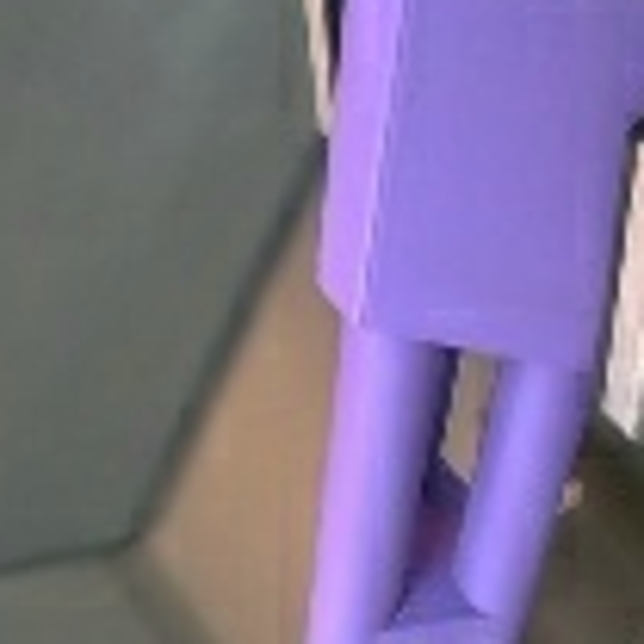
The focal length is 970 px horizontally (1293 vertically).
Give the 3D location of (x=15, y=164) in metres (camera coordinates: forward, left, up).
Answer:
(0.516, 0.152, 0.059)

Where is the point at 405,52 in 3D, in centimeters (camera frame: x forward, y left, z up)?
(11.2, -1.0, 2.3)

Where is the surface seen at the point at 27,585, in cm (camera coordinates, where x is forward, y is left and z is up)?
(58.7, 17.0, -11.6)

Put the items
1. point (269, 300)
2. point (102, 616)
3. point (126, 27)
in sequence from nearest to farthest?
1. point (126, 27)
2. point (269, 300)
3. point (102, 616)

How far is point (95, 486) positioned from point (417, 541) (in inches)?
16.96

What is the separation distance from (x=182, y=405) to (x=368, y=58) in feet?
1.495

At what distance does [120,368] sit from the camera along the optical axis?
552 millimetres

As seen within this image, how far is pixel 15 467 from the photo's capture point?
0.568 m

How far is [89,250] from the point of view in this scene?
53.1 centimetres

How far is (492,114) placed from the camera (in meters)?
0.115

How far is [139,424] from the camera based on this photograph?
0.563m

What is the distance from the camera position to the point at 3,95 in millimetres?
506

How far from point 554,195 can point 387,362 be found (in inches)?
1.24

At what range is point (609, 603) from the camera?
0.417 meters

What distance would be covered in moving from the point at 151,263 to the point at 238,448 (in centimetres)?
8.9

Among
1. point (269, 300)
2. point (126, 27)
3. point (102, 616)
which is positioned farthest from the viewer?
point (102, 616)

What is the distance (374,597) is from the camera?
0.515 ft

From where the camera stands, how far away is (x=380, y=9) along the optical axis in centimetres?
11.3

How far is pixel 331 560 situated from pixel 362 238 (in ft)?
0.161

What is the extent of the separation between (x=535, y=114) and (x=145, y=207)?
1.404ft

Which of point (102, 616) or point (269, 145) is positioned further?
point (102, 616)

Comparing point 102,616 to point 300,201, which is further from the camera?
point 102,616
